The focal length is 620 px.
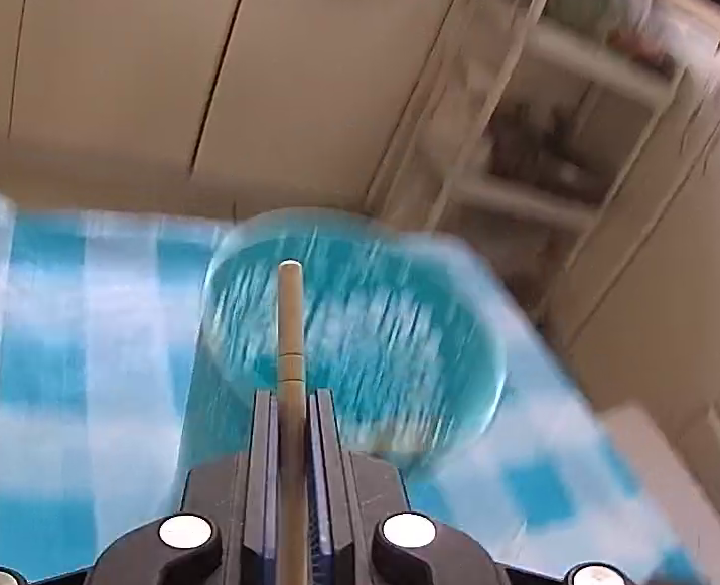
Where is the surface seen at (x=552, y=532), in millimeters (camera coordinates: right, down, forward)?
(140, 170, 404)

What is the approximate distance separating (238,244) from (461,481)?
0.249 meters

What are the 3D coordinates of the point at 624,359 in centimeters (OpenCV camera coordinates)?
(49.4, 12.9, 107.4)

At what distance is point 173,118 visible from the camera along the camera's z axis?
3.541ft

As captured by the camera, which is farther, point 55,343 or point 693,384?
point 693,384

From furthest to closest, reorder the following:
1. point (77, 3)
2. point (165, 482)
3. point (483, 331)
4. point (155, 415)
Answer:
point (77, 3)
point (155, 415)
point (165, 482)
point (483, 331)

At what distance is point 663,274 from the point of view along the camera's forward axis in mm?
1007

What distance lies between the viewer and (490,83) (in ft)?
3.071

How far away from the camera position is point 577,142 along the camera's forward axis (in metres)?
1.183

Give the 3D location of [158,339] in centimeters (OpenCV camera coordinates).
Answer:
(-13.3, 3.2, 39.5)

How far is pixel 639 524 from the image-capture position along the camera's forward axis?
0.432m

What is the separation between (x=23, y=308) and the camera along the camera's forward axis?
1.189ft

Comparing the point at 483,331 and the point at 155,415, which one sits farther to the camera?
the point at 155,415

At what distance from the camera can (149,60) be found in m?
0.987

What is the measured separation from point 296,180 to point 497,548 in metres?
0.970

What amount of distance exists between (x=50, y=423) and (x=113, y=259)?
5.86 inches

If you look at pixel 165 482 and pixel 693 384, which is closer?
pixel 165 482

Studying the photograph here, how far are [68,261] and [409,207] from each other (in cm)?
77.2

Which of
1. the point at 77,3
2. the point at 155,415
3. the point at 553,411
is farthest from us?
the point at 77,3

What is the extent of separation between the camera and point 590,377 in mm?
1148

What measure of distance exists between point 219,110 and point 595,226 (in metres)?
0.749

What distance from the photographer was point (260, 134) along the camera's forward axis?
1.142 m

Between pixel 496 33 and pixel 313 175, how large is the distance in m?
0.485
